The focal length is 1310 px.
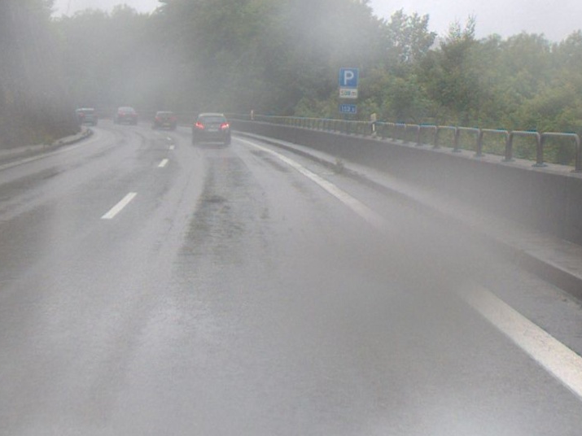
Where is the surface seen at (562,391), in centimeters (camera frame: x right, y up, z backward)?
(151, -92, -742)

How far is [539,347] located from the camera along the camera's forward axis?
8.80 metres

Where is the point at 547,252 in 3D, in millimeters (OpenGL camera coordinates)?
(2470, -314, -12749)

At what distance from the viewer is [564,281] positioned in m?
11.7

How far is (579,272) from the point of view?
37.9 feet

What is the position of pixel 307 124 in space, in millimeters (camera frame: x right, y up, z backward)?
(536, 2914, -42504)

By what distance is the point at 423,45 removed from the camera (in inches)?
3032

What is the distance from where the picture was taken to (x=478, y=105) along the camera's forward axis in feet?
167

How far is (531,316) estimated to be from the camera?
33.7 feet

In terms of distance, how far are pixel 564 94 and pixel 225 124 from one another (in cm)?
2471

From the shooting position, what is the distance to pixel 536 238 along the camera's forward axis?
14.5 m

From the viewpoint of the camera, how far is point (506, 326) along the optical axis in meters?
9.69

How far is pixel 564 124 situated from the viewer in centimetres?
7479
